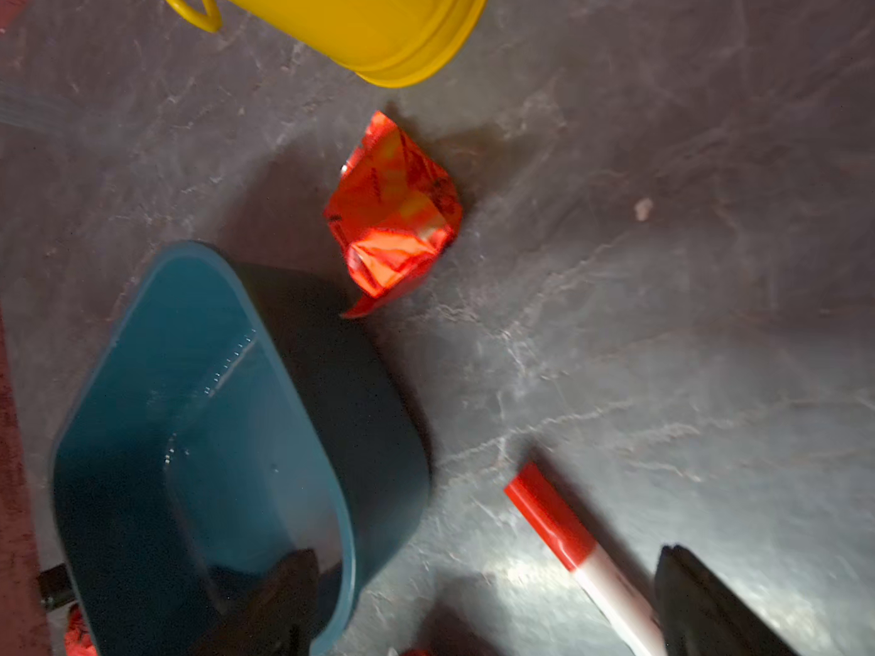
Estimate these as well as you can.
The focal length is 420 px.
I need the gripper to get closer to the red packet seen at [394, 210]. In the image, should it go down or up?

Up.

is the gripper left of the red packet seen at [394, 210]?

No.

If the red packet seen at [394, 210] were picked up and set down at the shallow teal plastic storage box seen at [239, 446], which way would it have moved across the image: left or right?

Left.

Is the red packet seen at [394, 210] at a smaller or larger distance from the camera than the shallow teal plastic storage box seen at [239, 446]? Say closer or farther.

Closer.

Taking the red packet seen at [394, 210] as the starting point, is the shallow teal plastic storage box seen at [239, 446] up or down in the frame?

Down.

